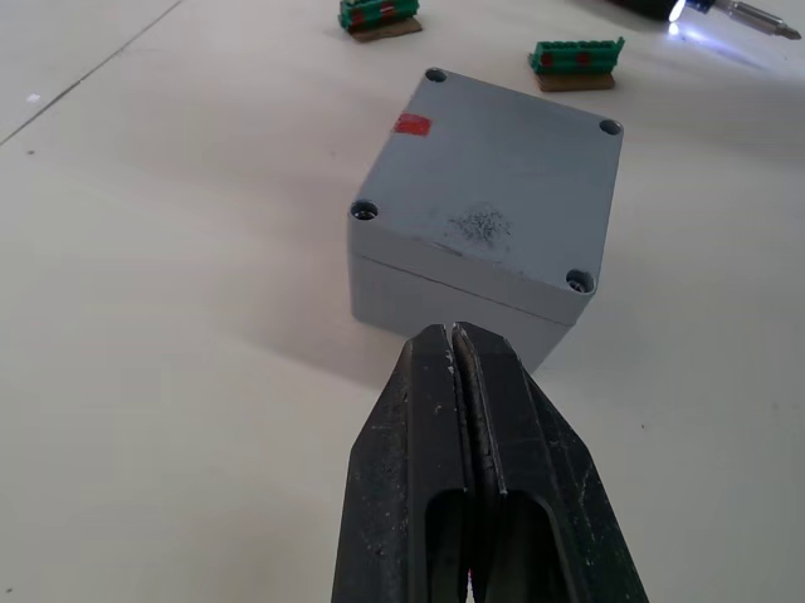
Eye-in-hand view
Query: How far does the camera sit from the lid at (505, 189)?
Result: About 14.5 centimeters.
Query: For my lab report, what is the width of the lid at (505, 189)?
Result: About 6.9 centimeters.
